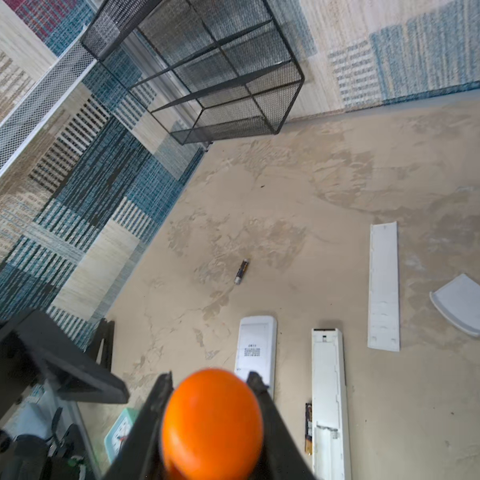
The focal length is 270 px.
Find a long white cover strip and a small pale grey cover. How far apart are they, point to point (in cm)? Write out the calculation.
Long white cover strip: at (384, 286), depth ≈ 31.6 cm
Small pale grey cover: at (472, 305), depth ≈ 25.9 cm
Offset in the image plane ≈ 4.8 cm
Depth offset = 31.6 - 25.9 = 5.7 cm
Total distance = sqrt(offset in the image plane^2 + depth offset^2) = sqrt(4.8^2 + 5.7^2) = 7.5 cm
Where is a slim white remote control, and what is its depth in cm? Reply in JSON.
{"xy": [328, 395], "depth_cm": 27.8}
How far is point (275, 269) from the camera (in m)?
0.428
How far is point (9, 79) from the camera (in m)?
0.572
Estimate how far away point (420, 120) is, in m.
0.399
